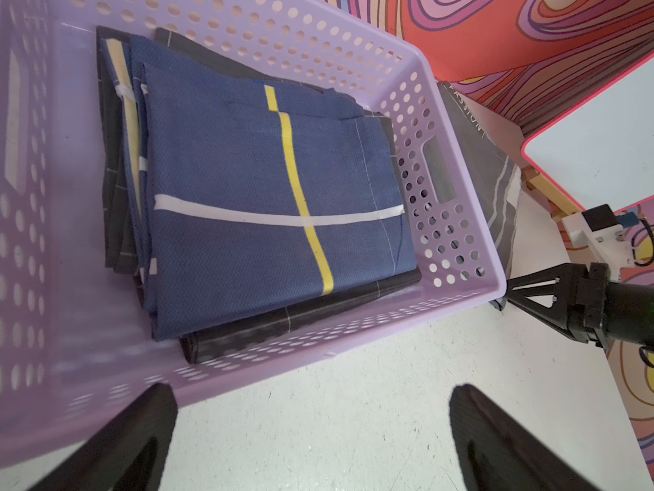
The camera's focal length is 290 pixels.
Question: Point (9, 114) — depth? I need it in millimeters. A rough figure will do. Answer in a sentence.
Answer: The depth at point (9, 114) is 113 millimetres.

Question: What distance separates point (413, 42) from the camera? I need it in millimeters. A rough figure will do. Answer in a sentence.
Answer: The depth at point (413, 42) is 485 millimetres.

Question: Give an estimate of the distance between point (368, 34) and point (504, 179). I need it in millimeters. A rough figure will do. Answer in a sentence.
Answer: Point (504, 179) lies at a distance from point (368, 34) of about 349 millimetres.

